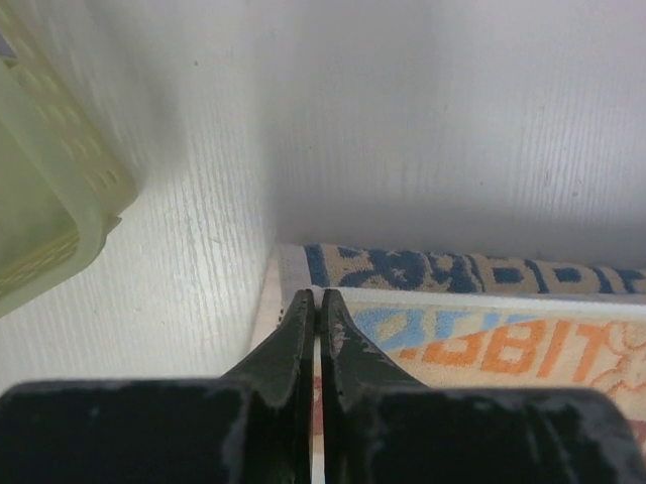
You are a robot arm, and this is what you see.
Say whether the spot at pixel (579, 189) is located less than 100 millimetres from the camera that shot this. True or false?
false
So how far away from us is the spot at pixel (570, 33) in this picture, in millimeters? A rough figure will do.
220
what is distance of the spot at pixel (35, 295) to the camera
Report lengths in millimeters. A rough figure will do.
144
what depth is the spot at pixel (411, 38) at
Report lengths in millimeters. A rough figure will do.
212
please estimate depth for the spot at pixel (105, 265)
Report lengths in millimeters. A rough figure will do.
228
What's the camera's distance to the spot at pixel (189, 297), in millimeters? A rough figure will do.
238
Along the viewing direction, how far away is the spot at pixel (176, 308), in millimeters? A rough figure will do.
239
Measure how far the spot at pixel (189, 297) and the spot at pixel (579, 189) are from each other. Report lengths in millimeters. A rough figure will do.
227
